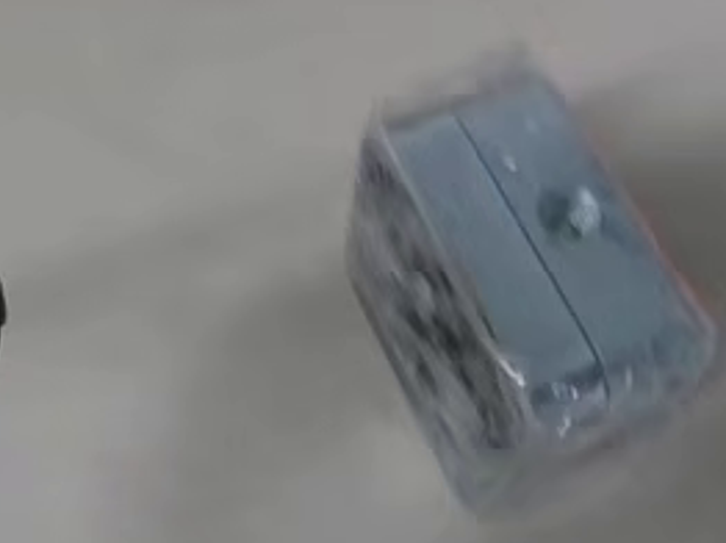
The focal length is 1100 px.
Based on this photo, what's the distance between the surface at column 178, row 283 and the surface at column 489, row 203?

Around 2.1 in.

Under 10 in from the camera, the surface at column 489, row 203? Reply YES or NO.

YES

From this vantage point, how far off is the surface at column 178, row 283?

It's 6.2 in away.

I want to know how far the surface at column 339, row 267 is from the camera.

Looks like 6.3 in.

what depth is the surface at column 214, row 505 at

5.6 in, roughly.

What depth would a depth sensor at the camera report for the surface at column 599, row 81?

Roughly 6.9 in.

